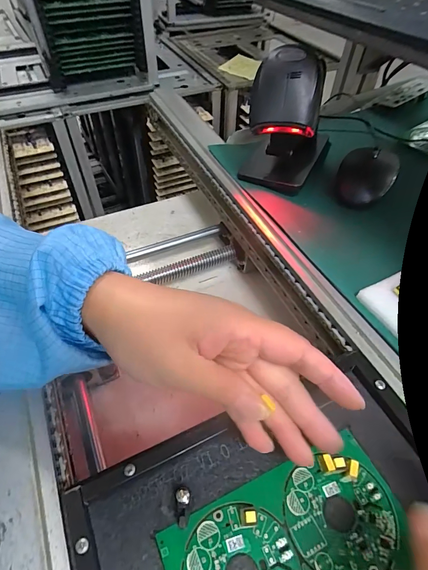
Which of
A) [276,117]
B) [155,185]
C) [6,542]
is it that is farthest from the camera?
[155,185]

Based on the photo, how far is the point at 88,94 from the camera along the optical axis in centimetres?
62.9

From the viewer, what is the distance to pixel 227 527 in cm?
20.1

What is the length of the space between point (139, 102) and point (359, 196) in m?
0.464

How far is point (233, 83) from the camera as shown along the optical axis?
700 mm

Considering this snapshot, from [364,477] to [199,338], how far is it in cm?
15.0

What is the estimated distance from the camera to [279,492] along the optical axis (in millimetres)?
214

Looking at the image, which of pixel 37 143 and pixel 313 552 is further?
pixel 37 143

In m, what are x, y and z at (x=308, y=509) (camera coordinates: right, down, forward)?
(0.059, 0.141, 0.208)

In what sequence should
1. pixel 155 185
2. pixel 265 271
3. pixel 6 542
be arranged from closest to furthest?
pixel 6 542 < pixel 265 271 < pixel 155 185

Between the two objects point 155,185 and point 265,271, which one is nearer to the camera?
point 265,271

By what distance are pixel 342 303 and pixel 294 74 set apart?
8.76 inches

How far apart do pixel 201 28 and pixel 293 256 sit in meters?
0.928

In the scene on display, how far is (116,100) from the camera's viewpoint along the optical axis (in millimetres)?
634

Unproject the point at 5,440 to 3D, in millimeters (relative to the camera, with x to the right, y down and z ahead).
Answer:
(-139, 103, 218)

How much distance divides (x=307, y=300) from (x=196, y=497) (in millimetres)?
188

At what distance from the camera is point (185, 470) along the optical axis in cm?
22.0

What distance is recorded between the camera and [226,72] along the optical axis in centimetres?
73.4

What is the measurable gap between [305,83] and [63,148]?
487 mm

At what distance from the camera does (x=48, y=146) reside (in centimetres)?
61.3

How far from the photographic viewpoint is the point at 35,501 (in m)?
0.198

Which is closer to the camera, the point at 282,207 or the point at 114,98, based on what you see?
the point at 282,207

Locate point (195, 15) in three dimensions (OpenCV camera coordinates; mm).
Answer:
(-53, -763, 938)
